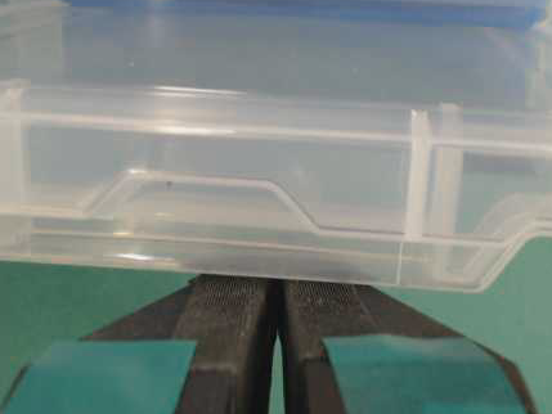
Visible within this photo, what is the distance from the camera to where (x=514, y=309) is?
29.8 centimetres

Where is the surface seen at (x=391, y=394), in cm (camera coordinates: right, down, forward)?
(1.1, 1.8, 7.9)

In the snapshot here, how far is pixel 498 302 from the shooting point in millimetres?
297

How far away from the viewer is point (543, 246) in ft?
0.95

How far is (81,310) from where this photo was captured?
0.31 metres

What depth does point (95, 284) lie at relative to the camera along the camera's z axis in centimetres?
30.8

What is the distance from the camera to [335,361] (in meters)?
0.09

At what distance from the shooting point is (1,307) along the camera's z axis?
1.034 ft

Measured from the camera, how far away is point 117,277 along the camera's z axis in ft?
1.00

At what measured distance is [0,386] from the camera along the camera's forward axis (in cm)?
32.5
